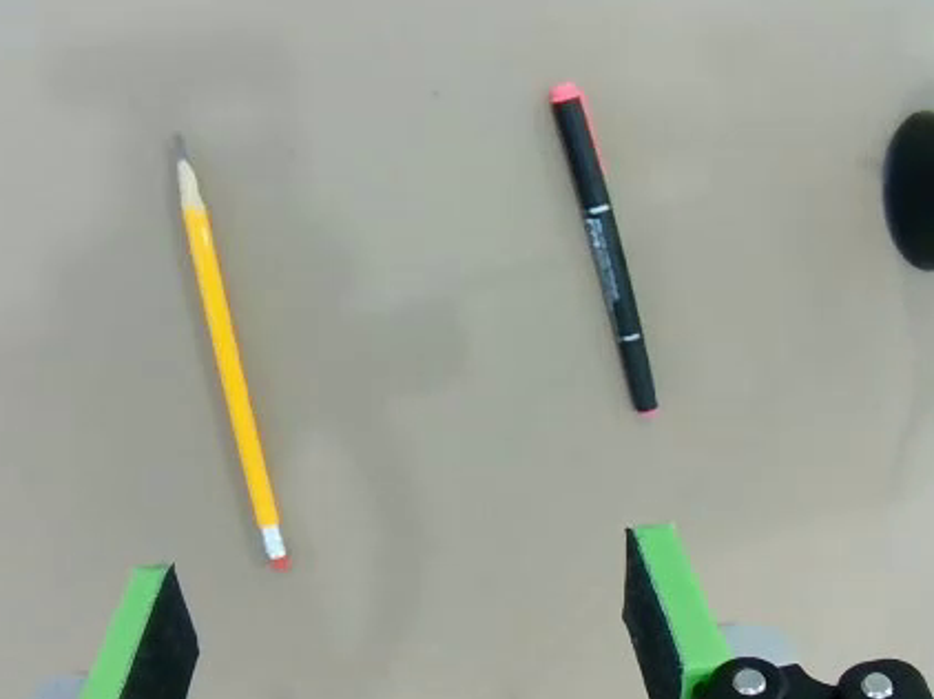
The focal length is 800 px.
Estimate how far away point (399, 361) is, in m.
0.296
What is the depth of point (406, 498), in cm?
30.5
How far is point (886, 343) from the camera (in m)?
0.349
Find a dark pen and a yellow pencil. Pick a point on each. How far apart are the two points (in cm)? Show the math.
Dark pen: pixel (569, 105), depth ≈ 28.7 cm
Yellow pencil: pixel (195, 213), depth ≈ 26.6 cm
Gap in the image plane ≈ 14.1 cm
Depth gap = 28.7 − 26.6 = 2.1 cm
Distance = √(gap in the image plane² + depth gap²) = √(14.1² + 2.1²) = 14.3 cm
